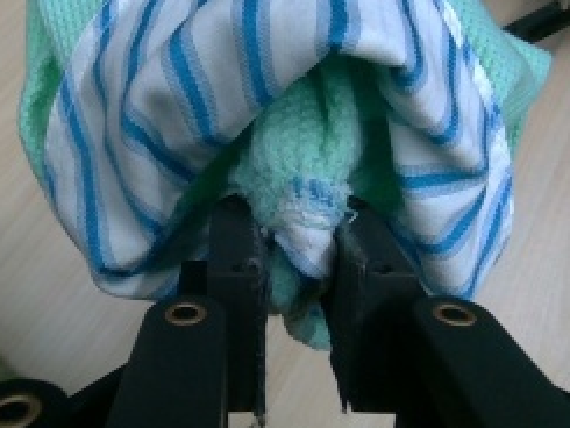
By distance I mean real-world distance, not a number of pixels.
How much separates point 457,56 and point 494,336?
0.04 meters

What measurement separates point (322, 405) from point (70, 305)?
146 mm

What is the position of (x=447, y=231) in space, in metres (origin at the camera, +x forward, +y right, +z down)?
(0.093, 0.029, 0.003)

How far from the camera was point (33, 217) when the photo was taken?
0.29 metres

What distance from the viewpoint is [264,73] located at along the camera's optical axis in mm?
72

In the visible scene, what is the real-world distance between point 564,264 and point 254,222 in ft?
0.92

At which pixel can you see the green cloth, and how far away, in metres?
(298, 173), 0.089 metres

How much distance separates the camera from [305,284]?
0.09 meters

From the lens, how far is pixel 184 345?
0.208ft

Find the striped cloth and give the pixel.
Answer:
[275,52]

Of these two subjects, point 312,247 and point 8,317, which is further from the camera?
point 8,317

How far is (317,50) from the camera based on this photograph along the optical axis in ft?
0.23

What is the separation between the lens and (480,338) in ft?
0.22

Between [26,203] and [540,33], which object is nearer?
[26,203]

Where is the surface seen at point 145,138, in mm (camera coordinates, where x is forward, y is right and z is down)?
(80, -23, -12)

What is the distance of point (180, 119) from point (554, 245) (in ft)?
0.98

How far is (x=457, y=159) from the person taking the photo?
0.09 metres

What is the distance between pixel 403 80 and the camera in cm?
7.5

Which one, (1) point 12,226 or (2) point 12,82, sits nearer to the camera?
(1) point 12,226
